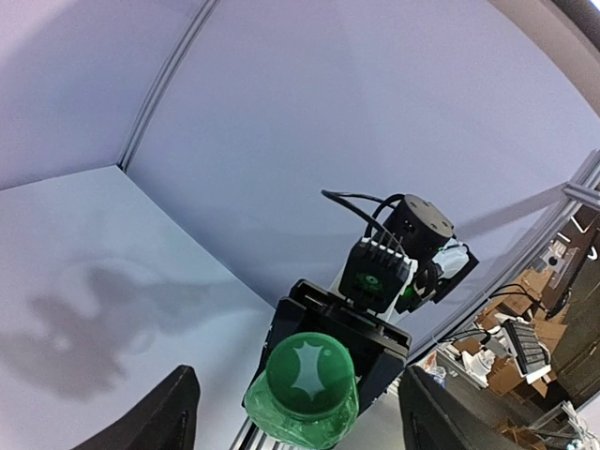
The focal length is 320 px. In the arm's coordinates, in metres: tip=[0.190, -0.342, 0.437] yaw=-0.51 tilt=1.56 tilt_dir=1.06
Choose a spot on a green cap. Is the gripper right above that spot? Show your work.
Green cap: at (309, 370)
Where the gripper would land: (299, 386)
Error right in the image ≈ 0.000 m
Error up in the image ≈ 0.004 m
Image right, in the arm's axes = (cos(yaw), sin(yaw)) = (cos(-0.51), sin(-0.51)) = (0.873, -0.488)
Image up, in the arm's axes = (-sin(yaw), cos(yaw)) = (0.488, 0.873)
Move = error right * image right + error up * image up = 0.000 * (0.873, -0.488) + 0.004 * (0.488, 0.873) = (0.002, 0.003) m
Goal = tip + move = (0.190, -0.342) + (0.002, 0.003) = (0.192, -0.339) m
Distance to move = sqrt(0.002^2 + 0.003^2) = 0.004 m
Lined up (within 0.02 m)? 0.004 < 0.02, so yes
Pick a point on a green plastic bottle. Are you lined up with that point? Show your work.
Green plastic bottle: at (303, 400)
Where the gripper would land: (299, 386)
Error right in the image ≈ 0.003 m
Error up in the image ≈ -0.003 m
Image right, in the arm's axes = (cos(yaw), sin(yaw)) = (cos(-0.51), sin(-0.51)) = (0.873, -0.488)
Image up, in the arm's axes = (-sin(yaw), cos(yaw)) = (0.488, 0.873)
Move = error right * image right + error up * image up = 0.003 * (0.873, -0.488) + (-0.003) * (0.488, 0.873) = (0.001, -0.004) m
Goal = tip + move = (0.190, -0.342) + (0.001, -0.004) = (0.191, -0.346) m
Distance to move = sqrt(0.001^2 + (-0.004)^2) = 0.004 m
Lined up (within 0.02 m)? 0.004 < 0.02, so yes
